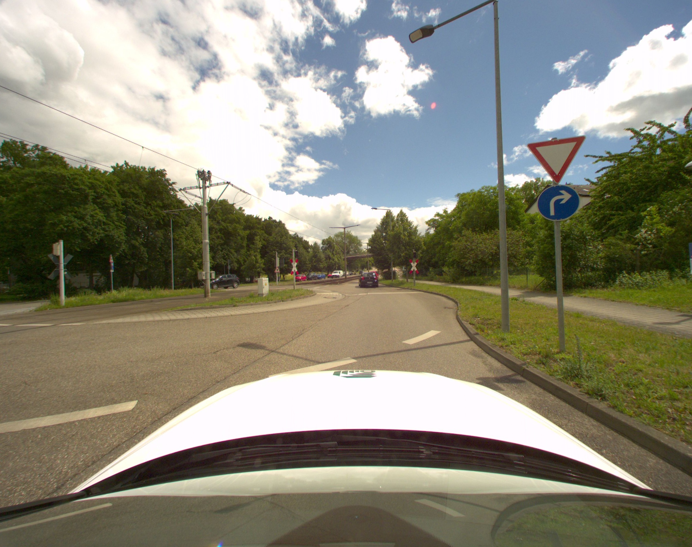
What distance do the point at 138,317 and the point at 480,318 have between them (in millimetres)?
11075

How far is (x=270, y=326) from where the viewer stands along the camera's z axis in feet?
24.2

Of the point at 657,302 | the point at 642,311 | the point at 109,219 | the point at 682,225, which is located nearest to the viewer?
the point at 642,311

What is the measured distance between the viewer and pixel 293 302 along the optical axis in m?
12.6

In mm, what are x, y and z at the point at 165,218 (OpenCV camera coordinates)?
(-24043, -6781, 33555)

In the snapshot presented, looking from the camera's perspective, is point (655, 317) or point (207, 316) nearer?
point (655, 317)

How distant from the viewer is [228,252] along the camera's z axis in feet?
137

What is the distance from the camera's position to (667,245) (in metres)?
11.4

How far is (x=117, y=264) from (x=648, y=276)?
4758cm

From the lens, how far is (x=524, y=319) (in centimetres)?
698

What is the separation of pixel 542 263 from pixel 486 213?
1479cm

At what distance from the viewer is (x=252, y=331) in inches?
261

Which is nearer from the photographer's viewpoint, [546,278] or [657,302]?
[657,302]

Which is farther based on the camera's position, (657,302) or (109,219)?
(109,219)

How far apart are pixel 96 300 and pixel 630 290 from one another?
25.1 m

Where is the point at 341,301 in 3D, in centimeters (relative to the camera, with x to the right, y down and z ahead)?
(-50, 152, 1344)

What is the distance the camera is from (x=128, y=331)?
6.98 m

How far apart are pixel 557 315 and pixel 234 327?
29.9 ft

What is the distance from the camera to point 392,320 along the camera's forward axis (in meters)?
8.12

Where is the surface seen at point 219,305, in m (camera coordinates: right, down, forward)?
(-5.53, 1.38, 10.90)

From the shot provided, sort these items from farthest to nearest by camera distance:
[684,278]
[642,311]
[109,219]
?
[109,219] > [684,278] > [642,311]

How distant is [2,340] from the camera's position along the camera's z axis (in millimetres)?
5904

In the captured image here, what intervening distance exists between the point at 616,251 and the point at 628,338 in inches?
426
